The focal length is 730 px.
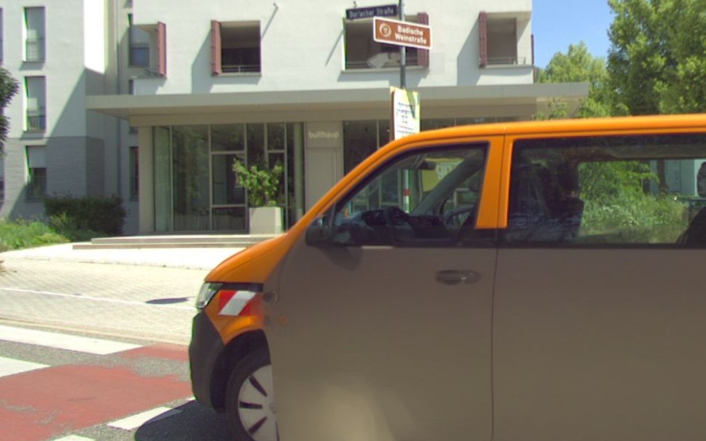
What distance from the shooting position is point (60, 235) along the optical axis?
24.7 meters

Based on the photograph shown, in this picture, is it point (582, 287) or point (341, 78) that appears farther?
point (341, 78)

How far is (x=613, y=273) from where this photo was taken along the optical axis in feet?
10.8

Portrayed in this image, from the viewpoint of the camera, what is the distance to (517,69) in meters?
22.4

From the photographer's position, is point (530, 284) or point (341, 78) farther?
point (341, 78)

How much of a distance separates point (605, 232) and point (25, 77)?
33.4m

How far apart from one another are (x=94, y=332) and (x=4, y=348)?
1005 mm

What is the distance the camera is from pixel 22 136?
3290 centimetres

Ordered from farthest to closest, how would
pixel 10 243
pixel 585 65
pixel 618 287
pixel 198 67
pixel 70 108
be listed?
1. pixel 585 65
2. pixel 70 108
3. pixel 198 67
4. pixel 10 243
5. pixel 618 287

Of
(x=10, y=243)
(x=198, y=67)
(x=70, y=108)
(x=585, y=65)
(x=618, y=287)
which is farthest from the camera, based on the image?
(x=585, y=65)

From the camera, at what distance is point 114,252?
21166 millimetres

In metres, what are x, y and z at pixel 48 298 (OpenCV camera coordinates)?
(-4.55, 1.16, 11.94)

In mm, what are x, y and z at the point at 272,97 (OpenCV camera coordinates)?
(-2316, -3606, 22382)

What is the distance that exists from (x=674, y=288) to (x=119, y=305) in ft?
30.6

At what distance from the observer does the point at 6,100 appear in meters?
27.2

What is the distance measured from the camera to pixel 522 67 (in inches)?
884

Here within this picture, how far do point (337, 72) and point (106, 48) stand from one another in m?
14.6

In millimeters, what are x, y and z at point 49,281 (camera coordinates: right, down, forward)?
(-5457, 1089, 14366)

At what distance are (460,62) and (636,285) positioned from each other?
800 inches

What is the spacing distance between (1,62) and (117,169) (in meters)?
6.35

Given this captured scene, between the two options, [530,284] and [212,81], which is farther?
[212,81]

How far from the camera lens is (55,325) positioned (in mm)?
9504

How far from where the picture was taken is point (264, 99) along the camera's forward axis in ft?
73.6
